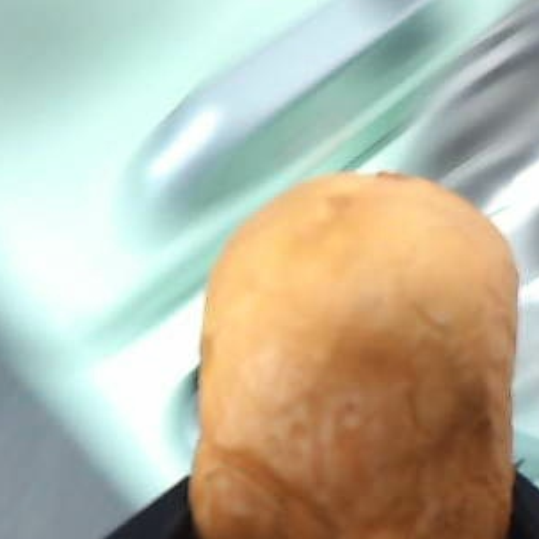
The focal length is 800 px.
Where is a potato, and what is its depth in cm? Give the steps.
Position in the image: (353, 454)
Edges: (196, 454), (511, 458)
Apparent span = √((511 - 196)² + (458 - 454)²) = 315 px
Actual span ≈ 4.4 cm
Distance = focal length × actual span / apparent span = 800 × 4.4 / 315 = 11.2 cm
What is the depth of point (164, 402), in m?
0.300
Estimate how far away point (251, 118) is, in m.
0.265
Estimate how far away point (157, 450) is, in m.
0.296
